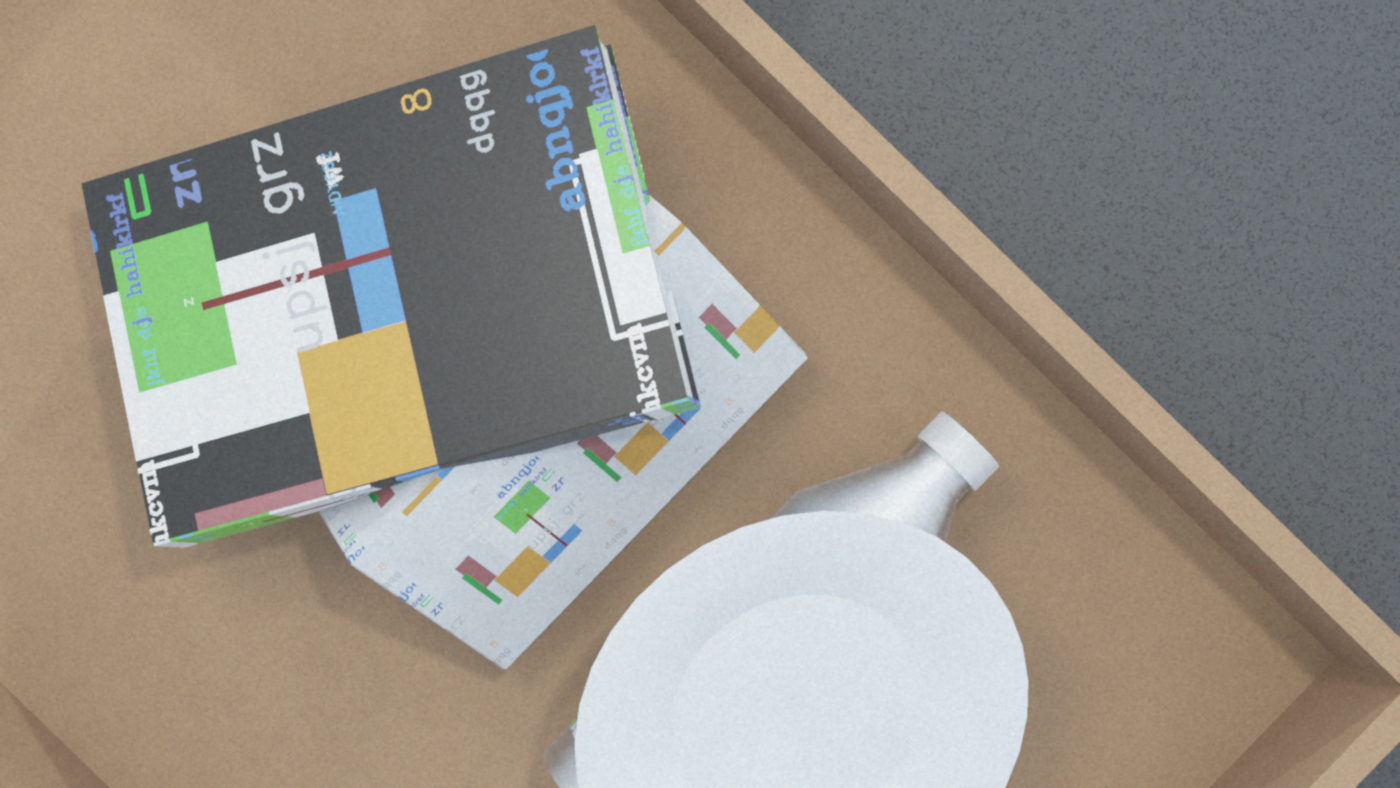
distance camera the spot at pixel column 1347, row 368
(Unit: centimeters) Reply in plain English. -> From the viewpoint of this photo, the spot at pixel column 1347, row 368 is 72.5 centimeters away.
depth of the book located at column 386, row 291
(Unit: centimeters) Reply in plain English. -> The depth of the book located at column 386, row 291 is 64.4 centimeters.
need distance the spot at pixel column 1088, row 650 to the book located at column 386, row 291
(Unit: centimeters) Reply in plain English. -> The actual distance between the spot at pixel column 1088, row 650 and the book located at column 386, row 291 is close to 31.0 centimeters.
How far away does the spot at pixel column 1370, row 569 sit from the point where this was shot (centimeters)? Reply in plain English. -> From where the picture was taken, the spot at pixel column 1370, row 569 is about 72.6 centimeters away.
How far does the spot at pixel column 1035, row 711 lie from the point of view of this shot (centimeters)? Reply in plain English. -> The depth at the spot at pixel column 1035, row 711 is 72.3 centimeters.
